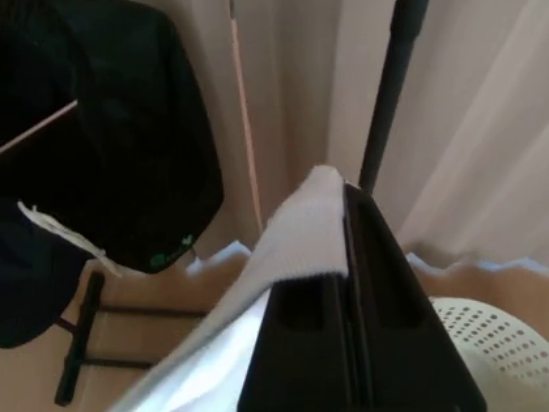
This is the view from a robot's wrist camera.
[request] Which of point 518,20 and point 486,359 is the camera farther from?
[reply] Point 486,359, I'd say.
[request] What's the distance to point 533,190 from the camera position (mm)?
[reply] Approximately 958 millimeters.
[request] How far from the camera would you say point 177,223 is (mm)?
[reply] About 706 millimeters.
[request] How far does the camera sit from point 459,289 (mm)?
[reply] Its depth is about 1401 millimeters.
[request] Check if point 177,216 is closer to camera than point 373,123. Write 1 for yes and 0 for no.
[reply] 0
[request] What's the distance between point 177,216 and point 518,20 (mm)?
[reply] Just about 583 millimeters.
